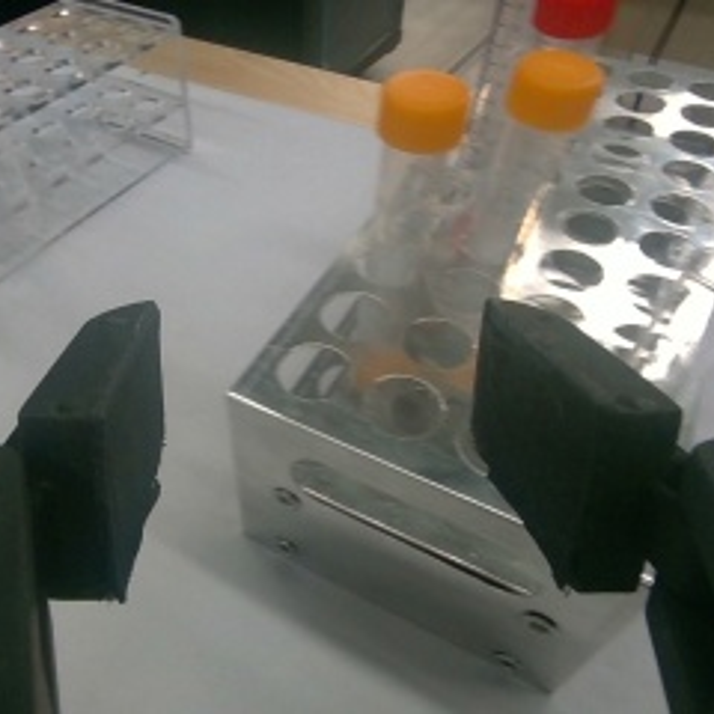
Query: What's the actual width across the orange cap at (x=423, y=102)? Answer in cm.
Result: 1.9 cm
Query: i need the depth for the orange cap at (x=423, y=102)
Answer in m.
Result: 0.146 m
